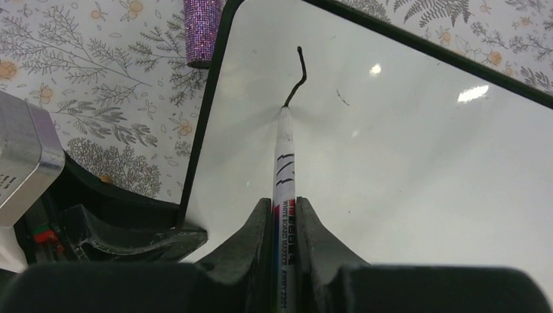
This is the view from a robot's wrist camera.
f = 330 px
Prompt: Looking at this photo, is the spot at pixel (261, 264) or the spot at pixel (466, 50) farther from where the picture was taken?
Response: spot at pixel (466, 50)

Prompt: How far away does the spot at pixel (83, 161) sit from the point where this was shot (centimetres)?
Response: 34.7

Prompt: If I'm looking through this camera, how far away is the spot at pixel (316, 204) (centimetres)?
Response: 22.2

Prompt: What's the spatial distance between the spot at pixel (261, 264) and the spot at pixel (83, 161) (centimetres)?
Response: 33.8

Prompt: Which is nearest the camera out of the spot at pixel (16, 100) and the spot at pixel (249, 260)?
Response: spot at pixel (249, 260)

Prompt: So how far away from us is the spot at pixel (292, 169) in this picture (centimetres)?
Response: 13.5

